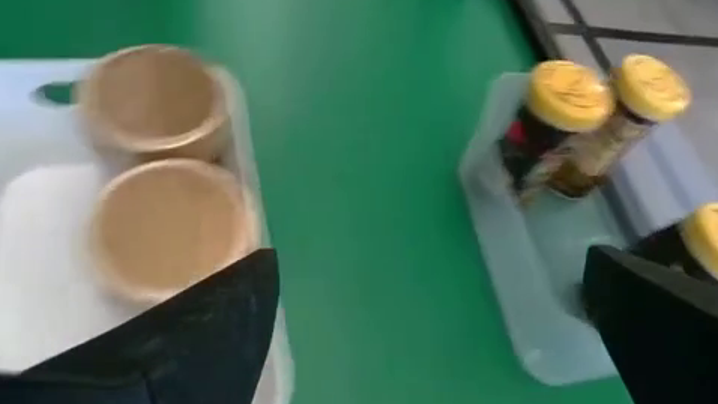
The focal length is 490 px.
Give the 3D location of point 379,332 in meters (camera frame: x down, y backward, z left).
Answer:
(0.080, -0.299, -0.013)

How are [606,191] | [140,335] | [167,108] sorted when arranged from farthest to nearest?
[606,191] > [167,108] > [140,335]

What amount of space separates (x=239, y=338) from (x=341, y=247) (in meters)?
0.24

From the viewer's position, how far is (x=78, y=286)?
27.2 cm

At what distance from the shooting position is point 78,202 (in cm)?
29.5

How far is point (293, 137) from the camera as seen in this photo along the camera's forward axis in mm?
360

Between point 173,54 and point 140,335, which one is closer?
point 140,335

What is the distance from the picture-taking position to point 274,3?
0.43 meters

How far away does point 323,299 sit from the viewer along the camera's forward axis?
0.30 metres

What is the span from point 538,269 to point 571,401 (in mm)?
96

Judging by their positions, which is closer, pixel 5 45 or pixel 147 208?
pixel 147 208

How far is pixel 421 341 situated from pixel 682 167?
0.22 m

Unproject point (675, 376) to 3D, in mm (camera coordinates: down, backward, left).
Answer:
(28, -77, -51)

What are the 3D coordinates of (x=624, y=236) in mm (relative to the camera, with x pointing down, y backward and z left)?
(27, -376, -210)

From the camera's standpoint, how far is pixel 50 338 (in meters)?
0.26

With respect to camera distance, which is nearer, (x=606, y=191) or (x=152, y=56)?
(x=152, y=56)

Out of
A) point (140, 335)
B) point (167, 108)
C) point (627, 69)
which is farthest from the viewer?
point (627, 69)

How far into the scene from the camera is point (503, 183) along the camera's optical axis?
30.8 cm

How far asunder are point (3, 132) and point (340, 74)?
23.3cm

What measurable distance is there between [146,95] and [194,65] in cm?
2.5

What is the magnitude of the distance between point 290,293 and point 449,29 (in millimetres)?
310

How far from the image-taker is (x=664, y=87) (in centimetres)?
30.1

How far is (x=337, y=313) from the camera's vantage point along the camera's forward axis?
299 mm
